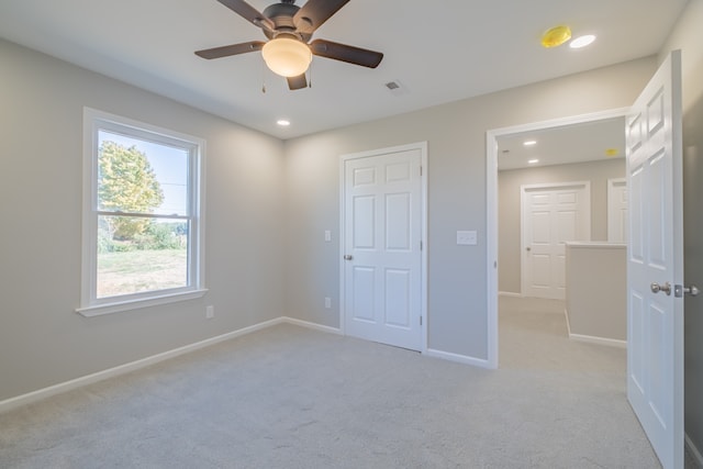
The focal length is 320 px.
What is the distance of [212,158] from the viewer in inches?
137

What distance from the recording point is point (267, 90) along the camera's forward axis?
2883mm

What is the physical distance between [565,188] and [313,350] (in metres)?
5.34

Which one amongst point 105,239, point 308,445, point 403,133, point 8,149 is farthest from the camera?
point 403,133

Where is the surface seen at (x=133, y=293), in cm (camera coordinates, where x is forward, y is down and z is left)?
(288, 54, 197)

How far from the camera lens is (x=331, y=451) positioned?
1770 millimetres

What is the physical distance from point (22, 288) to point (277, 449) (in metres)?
2.12

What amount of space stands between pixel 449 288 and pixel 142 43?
317 centimetres

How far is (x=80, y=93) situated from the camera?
2.51 meters

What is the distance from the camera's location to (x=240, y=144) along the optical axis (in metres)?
3.77

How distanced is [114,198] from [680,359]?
3915mm

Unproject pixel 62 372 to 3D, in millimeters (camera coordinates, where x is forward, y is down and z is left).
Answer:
(2414, 1049, 2193)

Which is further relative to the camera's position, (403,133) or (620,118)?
(403,133)

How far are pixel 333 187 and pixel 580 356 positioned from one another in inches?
124

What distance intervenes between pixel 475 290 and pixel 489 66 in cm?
190

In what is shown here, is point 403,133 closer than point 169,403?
No

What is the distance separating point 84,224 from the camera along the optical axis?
2529 millimetres

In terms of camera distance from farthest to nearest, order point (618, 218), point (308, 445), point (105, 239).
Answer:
1. point (618, 218)
2. point (105, 239)
3. point (308, 445)

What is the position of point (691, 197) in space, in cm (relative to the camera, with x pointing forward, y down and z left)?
(182, -21, -195)

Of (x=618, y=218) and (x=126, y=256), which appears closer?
(x=126, y=256)

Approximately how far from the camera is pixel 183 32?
81.8 inches

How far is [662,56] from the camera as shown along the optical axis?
7.14 feet

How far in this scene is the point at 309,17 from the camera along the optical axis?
151 centimetres
